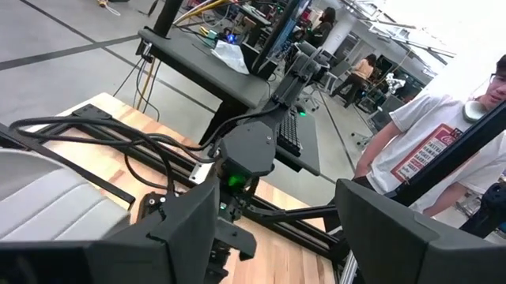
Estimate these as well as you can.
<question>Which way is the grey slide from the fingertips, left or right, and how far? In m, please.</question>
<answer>0.16 m to the left to line up with the grey slide.</answer>
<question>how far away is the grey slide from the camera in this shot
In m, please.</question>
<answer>It's roughly 0.20 m from the lens.</answer>
